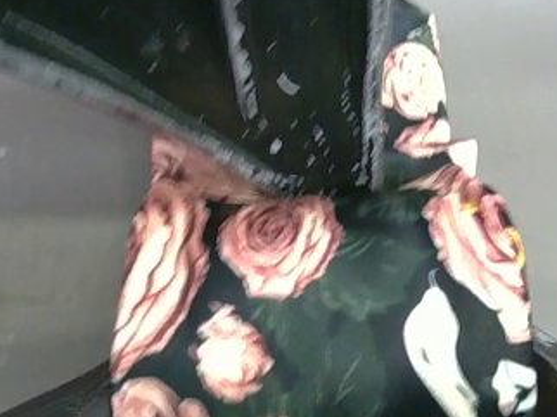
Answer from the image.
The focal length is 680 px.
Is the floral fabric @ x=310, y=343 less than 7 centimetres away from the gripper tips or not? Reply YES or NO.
YES
